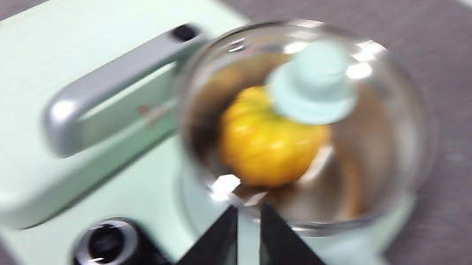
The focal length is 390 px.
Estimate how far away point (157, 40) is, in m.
0.290
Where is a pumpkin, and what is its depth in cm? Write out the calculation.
Location: (269, 149)
Opposite edges: (221, 115), (308, 167)
Size in pixels = sqrt((308 - 221)^2 + (167 - 115)^2) = 101 px
Physical size: about 7.5 cm
Depth = focal length * physical size / size in pixels = 390 * 7.5 / 101 = 29.0 cm
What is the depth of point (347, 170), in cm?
29.8
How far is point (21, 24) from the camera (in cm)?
34.1
